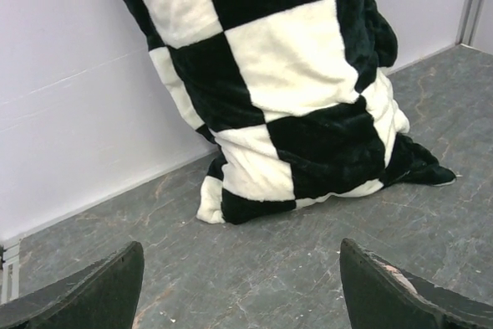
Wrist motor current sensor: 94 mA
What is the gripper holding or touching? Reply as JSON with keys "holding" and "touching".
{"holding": null, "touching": null}

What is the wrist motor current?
The wrist motor current is 94 mA.

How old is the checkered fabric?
I can't tell the fabric's age from the photo.

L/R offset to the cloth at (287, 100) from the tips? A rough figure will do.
From here, 6 cm to the right.

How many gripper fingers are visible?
Two.

